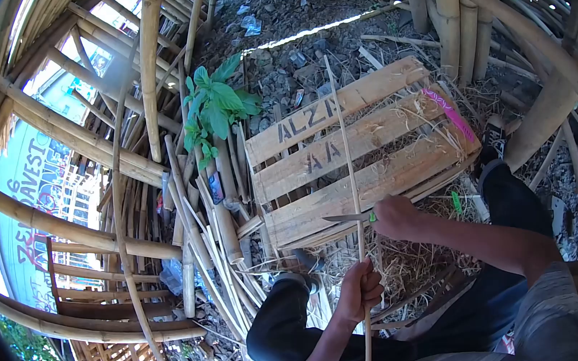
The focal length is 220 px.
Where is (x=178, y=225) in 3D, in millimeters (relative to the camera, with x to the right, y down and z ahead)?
(-638, 265, 1155)

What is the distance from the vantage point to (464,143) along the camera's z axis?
1.323ft

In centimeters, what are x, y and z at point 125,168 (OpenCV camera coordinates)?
(-101.9, -6.0, 109.6)

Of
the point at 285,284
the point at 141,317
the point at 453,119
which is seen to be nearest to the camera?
the point at 453,119

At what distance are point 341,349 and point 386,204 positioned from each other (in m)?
0.293

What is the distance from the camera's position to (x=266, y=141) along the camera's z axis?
0.652 metres

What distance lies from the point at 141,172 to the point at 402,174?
1.432 metres

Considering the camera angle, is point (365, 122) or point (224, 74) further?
point (224, 74)

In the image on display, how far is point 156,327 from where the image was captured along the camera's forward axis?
83.5cm

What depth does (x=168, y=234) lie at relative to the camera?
4.680 ft

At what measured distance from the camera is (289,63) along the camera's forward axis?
1.313 m

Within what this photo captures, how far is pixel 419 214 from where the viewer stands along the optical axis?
0.349 meters

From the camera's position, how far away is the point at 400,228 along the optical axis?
35.2 centimetres

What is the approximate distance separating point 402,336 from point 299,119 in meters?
0.716

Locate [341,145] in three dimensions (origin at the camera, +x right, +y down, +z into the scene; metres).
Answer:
(0.134, -0.088, 0.545)

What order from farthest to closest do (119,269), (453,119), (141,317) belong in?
(119,269)
(141,317)
(453,119)

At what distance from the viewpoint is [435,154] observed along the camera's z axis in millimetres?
434

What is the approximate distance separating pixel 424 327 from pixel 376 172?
1.528 feet

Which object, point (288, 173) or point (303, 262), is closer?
point (288, 173)

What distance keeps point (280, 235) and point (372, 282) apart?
0.282 meters

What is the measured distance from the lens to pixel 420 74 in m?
0.486

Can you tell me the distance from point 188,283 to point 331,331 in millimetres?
1107
